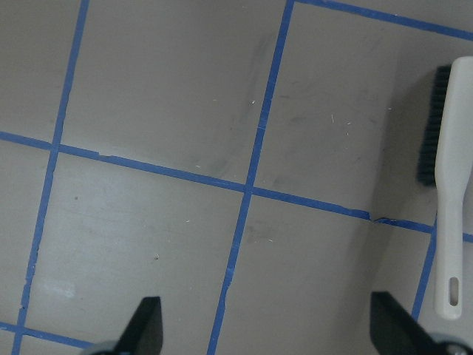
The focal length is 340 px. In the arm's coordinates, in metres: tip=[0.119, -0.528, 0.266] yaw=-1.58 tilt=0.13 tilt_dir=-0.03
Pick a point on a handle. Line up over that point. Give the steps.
Handle: pixel (448, 275)
Going straight down, the gripper lands at: (249, 230)
Offset right in the picture ≈ 0.197 m
Offset up in the picture ≈ -0.039 m
Picture right, in the arm's axes = (cos(yaw), sin(yaw)) = (cos(-1.58), sin(-1.58)) = (-0.009, -1.000)
Picture up, in the arm's axes = (-sin(yaw), cos(yaw)) = (1.000, -0.009)
Move = offset right × picture right + offset up × picture up = 0.197 × (-0.009, -1.000) + (-0.039) × (1.000, -0.009) = (-0.041, -0.197) m
New position = tip + move = (0.119, -0.528) + (-0.041, -0.197) = (0.078, -0.725) m
Distance to move = √((-0.041)² + (-0.197)²) = 0.201 m
Lined up before moving (within 0.02 m)? 0.201 ≥ 0.02, so no
